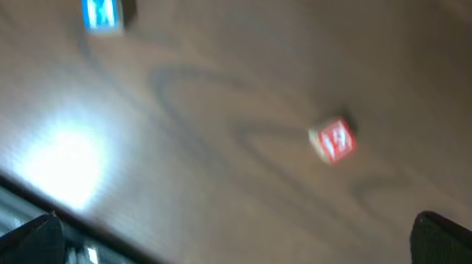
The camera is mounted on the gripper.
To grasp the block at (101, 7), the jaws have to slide left.
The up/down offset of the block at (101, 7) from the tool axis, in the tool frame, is 2.3 centimetres up.
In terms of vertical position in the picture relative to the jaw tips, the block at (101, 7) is further up.
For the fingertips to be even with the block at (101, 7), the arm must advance 25.8 centimetres.
